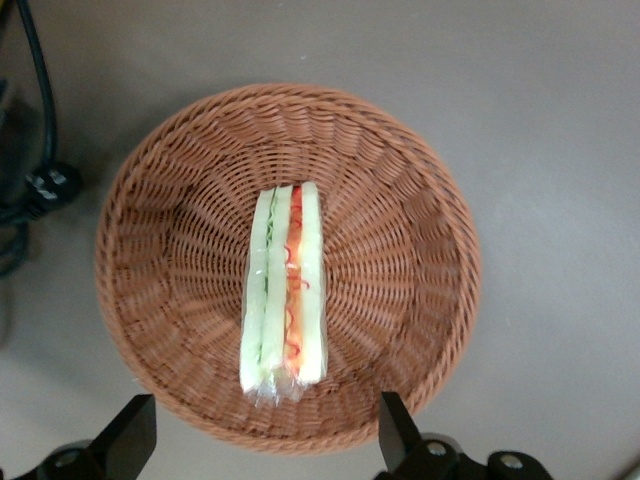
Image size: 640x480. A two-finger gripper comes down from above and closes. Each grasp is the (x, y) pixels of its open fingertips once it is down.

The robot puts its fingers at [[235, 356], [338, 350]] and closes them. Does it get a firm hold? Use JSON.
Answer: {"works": true}

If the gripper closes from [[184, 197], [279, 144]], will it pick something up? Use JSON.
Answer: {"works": false, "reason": "misses"}

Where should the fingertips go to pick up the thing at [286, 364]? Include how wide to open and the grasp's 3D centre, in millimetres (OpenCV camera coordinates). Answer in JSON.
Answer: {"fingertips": [[226, 338], [344, 331]], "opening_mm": 78, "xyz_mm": [-25, 59, 252]}

